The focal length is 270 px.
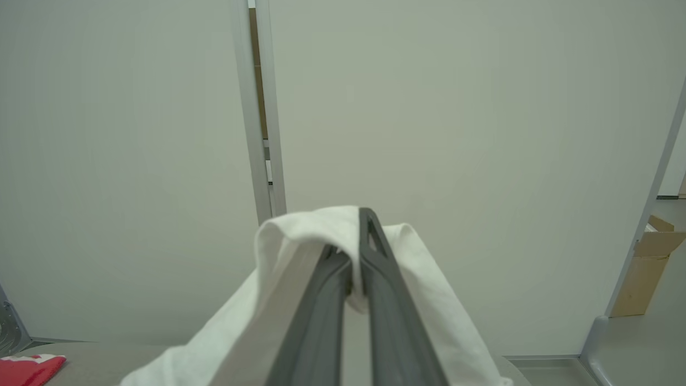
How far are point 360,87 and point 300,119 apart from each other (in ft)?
0.383

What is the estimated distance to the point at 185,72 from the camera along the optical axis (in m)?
0.459

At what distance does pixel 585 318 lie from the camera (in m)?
0.631

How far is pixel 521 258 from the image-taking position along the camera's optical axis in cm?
56.6

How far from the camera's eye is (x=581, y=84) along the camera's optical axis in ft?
1.459

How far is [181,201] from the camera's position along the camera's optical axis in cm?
53.6

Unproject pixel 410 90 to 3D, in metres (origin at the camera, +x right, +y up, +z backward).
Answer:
(0.113, 0.173, -0.459)

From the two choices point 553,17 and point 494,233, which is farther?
point 494,233

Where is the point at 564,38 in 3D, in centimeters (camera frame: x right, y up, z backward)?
(35.8, 24.9, -42.4)

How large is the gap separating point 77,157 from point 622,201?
106.2cm

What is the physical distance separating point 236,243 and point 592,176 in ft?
2.322

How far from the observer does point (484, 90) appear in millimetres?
455

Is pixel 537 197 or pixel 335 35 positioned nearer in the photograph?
pixel 335 35

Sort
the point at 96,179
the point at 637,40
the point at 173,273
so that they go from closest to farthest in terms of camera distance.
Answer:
the point at 637,40
the point at 96,179
the point at 173,273

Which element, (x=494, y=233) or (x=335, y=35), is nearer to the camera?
(x=335, y=35)

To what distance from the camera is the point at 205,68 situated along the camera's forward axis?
45.6 centimetres

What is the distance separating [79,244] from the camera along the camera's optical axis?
575 millimetres

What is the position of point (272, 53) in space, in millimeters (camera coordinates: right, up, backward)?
(-115, 228, -445)

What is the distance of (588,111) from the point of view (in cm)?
45.7

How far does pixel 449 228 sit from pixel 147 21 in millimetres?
645

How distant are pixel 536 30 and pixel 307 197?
47.8 centimetres

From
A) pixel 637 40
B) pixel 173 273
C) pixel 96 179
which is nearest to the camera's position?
pixel 637 40

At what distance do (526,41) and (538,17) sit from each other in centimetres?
3.9
